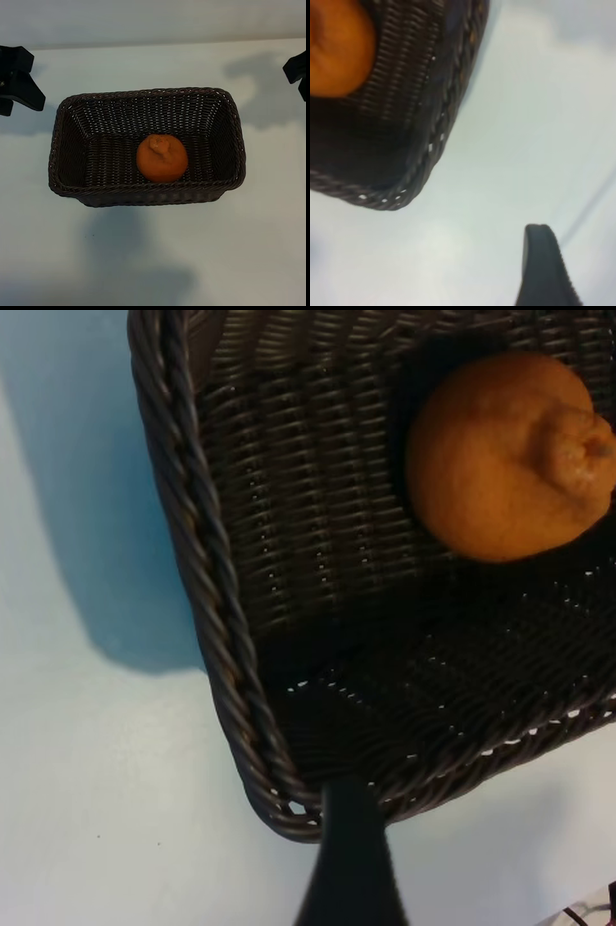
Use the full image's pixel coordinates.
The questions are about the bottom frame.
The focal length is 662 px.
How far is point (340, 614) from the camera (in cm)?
32.5
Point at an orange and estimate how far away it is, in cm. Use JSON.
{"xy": [512, 457], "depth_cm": 27.6}
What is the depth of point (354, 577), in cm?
32.4
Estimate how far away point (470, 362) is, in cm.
32.2
